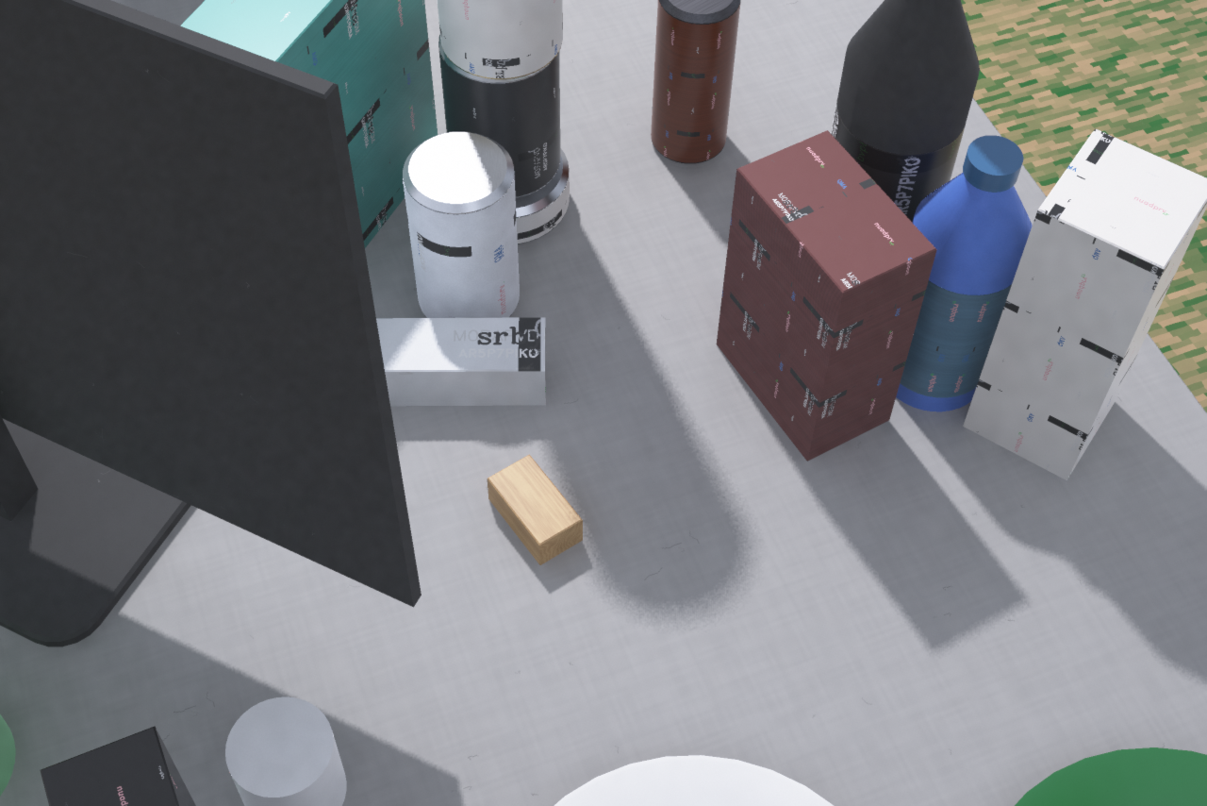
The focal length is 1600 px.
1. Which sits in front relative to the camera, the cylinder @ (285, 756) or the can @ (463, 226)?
cylinder
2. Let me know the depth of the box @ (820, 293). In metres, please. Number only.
0.864
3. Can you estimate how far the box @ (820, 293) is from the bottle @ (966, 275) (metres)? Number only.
0.089
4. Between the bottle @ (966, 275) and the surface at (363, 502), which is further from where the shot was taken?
bottle @ (966, 275)
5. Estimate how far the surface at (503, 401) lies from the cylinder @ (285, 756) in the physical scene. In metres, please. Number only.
0.278
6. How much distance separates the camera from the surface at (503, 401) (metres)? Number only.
0.989
